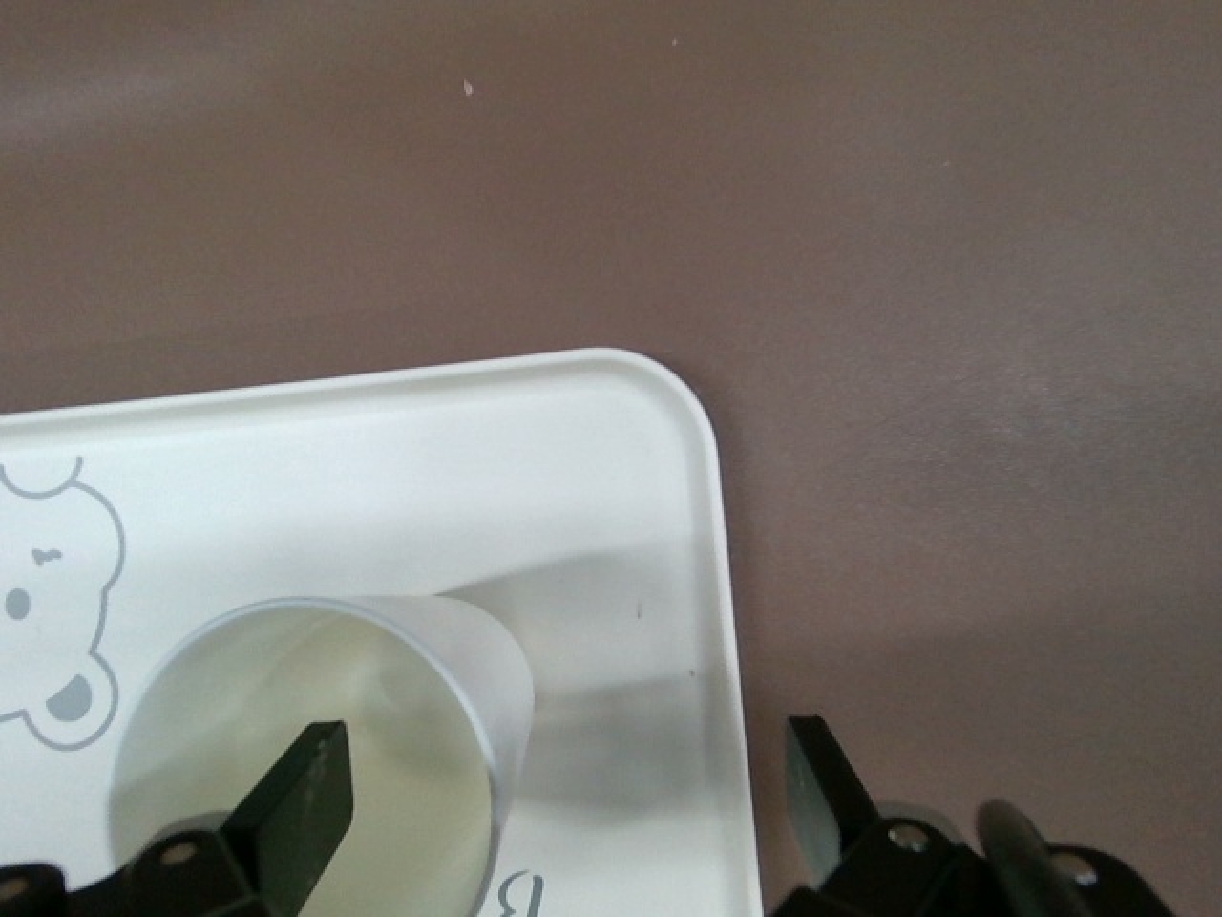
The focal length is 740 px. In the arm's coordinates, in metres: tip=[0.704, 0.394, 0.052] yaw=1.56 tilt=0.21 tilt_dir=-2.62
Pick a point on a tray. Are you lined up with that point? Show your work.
Tray: pixel (537, 488)
Going straight down, the gripper lands at: (595, 679)
Offset right in the image ~ -0.017 m
Offset up in the image ~ 0.056 m
Image right, in the arm's axes = (cos(yaw), sin(yaw)) = (cos(1.56), sin(1.56)) = (0.011, 1.000)
Image up, in the arm's axes = (-sin(yaw), cos(yaw)) = (-1.000, 0.011)
Move = offset right * image right + offset up * image up = -0.017 * (0.011, 1.000) + 0.056 * (-1.000, 0.011) = (-0.056, -0.016) m
New position = tip + move = (0.704, 0.394) + (-0.056, -0.016) = (0.648, 0.378) m
Distance to move = sqrt((-0.056)**2 + (-0.016)**2) = 0.058 m
Lined up (within 0.02 m)? 0.058 >= 0.02, so no
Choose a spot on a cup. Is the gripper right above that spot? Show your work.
Cup: pixel (413, 688)
Going straight down, the gripper lands at: (595, 679)
Offset right in the image ~ -0.055 m
Offset up in the image ~ -0.003 m
Image right, in the arm's axes = (cos(yaw), sin(yaw)) = (cos(1.56), sin(1.56)) = (0.011, 1.000)
Image up, in the arm's axes = (-sin(yaw), cos(yaw)) = (-1.000, 0.011)
Move = offset right * image right + offset up * image up = -0.055 * (0.011, 1.000) + (-0.003) * (-1.000, 0.011) = (0.002, -0.055) m
New position = tip + move = (0.704, 0.394) + (0.002, -0.055) = (0.706, 0.339) m
Distance to move = sqrt(0.002**2 + (-0.055)**2) = 0.055 m
Lined up (within 0.02 m)? 0.055 >= 0.02, so no
